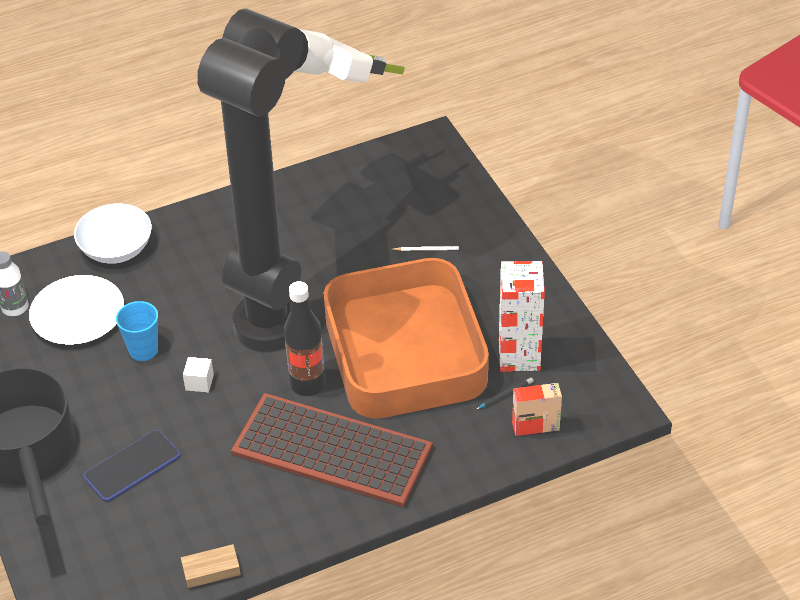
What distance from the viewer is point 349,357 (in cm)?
287.5

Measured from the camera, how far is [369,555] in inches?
136.00

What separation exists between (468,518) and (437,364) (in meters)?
0.742

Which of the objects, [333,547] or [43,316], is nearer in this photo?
[333,547]

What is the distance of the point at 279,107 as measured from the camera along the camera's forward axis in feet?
14.508

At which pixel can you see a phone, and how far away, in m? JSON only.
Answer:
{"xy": [131, 465], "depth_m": 2.721}

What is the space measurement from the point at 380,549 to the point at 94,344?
2.804 ft

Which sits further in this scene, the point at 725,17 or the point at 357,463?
the point at 725,17

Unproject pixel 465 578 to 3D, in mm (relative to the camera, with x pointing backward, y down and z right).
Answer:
(-3411, 563, 132)

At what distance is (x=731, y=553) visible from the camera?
3436 millimetres

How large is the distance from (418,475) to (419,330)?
0.314 metres

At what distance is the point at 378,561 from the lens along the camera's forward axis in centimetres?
344.4

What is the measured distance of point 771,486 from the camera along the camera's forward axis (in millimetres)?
3549

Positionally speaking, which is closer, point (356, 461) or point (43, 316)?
point (356, 461)

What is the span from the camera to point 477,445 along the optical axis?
2.743 meters

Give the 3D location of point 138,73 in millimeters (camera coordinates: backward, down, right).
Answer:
(-4532, -608, -703)

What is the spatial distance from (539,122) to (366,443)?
1.816m

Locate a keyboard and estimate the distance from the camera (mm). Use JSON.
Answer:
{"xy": [333, 449], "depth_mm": 2723}

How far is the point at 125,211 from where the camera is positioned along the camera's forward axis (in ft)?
10.126
